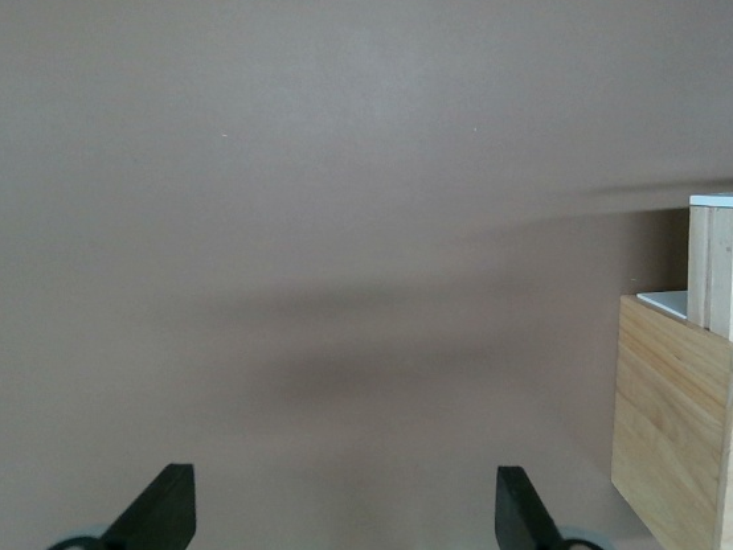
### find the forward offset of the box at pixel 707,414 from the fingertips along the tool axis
0.285 metres more.

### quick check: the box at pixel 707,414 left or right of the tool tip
Right.

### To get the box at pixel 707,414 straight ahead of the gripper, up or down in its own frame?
Move down.

